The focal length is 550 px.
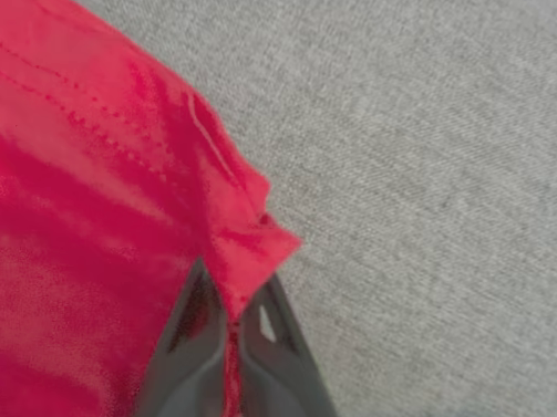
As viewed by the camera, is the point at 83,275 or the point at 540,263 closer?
the point at 83,275

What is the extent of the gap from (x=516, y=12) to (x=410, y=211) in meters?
0.066

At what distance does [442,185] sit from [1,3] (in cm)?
11.6

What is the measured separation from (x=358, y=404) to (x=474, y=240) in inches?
2.00

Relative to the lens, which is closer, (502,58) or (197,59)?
(197,59)

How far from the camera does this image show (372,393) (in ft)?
0.440

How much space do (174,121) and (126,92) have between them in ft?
0.042

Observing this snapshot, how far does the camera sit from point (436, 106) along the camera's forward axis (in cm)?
14.7

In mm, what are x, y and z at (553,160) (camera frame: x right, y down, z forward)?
(72, -13, 155)

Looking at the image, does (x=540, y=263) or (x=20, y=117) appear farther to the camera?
(x=540, y=263)

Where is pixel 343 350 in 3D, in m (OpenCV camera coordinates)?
(0.015, 0.034, 0.133)

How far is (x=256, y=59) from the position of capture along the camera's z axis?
0.444 ft

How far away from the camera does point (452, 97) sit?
0.489ft

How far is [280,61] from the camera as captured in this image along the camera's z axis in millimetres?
137

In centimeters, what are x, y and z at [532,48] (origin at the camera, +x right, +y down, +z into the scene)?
(6.8, -4.4, 15.8)

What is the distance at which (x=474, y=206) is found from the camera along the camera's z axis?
147 mm

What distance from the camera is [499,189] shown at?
0.489ft

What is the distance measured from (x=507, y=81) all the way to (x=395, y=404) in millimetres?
90

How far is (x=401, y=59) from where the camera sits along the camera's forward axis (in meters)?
0.146

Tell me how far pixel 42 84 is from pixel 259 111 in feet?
0.168

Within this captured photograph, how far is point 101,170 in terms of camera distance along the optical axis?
11.9 centimetres
